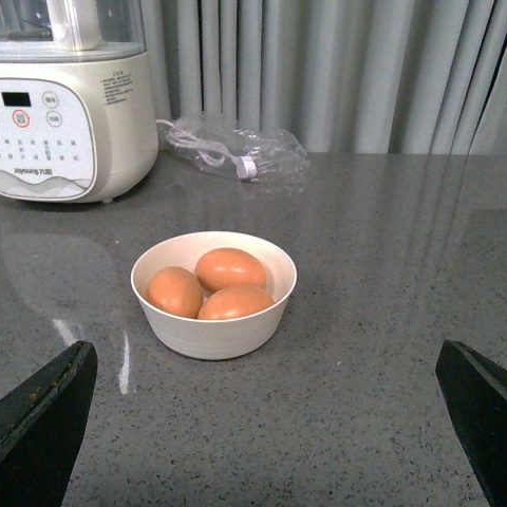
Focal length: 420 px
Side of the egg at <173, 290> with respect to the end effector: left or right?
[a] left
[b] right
[a]
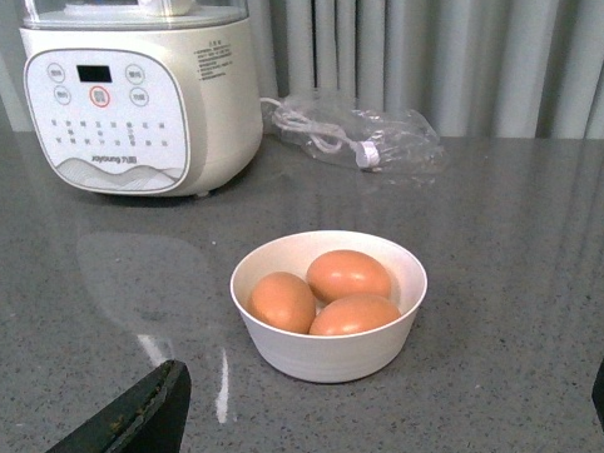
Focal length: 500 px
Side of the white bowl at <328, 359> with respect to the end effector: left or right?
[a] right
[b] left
[b]
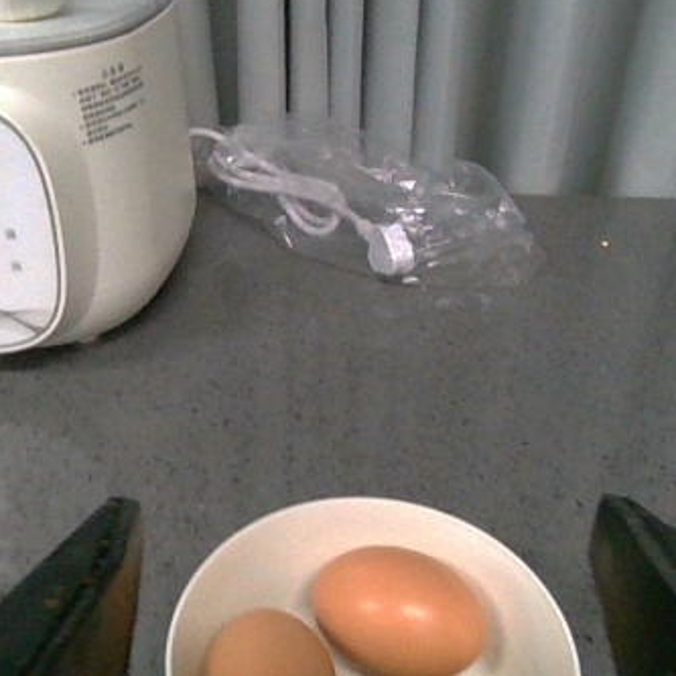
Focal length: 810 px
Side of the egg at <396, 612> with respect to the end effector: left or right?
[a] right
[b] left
[a]
